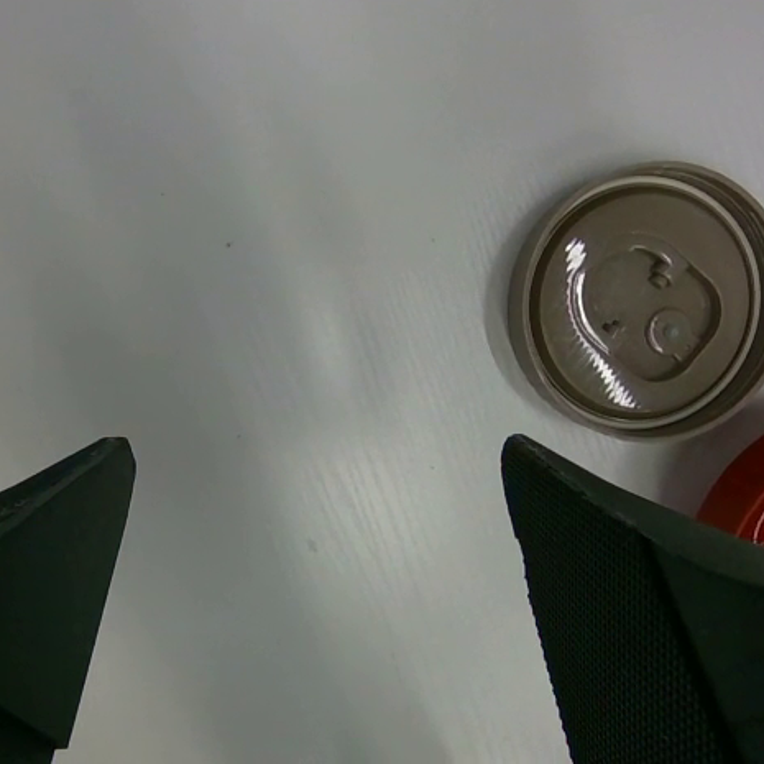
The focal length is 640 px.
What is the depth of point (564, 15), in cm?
26.5
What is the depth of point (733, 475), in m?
0.256
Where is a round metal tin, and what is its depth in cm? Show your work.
Location: (651, 286)
Opposite edges: (552, 401), (753, 200)
Span in pixels = √((753 − 552)² + (401 − 200)²) = 284 px
True span ≈ 11.6 cm
Depth = focal length × true span ÷ span in pixels = 640 × 11.6 ÷ 284 = 26.1 cm
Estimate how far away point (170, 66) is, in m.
0.257
